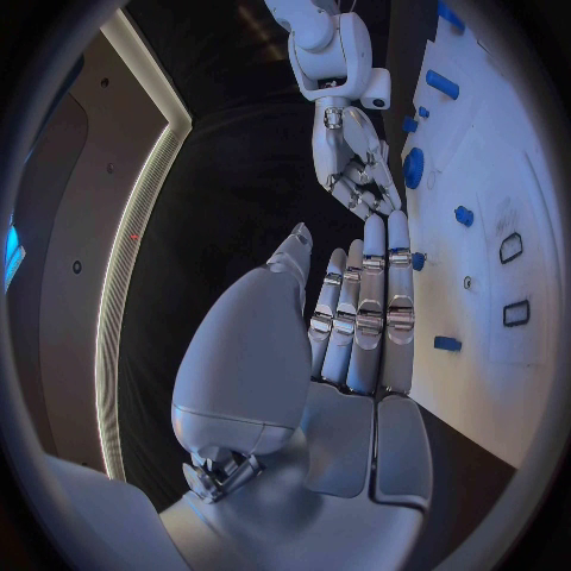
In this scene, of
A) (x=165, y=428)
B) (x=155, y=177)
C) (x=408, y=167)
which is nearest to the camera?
(x=408, y=167)

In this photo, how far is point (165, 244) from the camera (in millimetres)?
833

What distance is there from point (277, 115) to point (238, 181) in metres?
0.443

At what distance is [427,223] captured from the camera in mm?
179

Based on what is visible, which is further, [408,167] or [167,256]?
[167,256]

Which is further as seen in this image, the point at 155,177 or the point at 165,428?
the point at 155,177

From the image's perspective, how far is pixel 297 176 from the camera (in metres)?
0.688

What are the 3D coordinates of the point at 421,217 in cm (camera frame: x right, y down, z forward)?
(21.0, -8.9, 19.6)

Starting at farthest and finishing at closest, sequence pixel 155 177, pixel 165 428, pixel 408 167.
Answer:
pixel 155 177, pixel 165 428, pixel 408 167

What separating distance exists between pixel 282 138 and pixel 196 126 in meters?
0.932

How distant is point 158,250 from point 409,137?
1.267 metres

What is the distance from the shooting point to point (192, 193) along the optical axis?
0.844 meters

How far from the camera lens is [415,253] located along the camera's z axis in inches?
7.55

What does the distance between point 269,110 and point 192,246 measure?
85.0 cm

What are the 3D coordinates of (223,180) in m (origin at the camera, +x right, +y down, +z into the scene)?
(-0.374, -0.483, 0.794)

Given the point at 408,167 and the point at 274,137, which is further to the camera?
the point at 274,137

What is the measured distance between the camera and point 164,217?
0.883m

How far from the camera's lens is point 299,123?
0.737 m

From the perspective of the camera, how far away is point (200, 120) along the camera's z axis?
100.5 cm

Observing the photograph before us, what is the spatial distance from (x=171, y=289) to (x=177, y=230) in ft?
0.967

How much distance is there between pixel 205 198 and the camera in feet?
2.641

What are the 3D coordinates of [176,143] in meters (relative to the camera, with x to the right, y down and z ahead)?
(-0.967, -0.988, 0.971)

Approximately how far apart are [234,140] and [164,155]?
69.7 centimetres
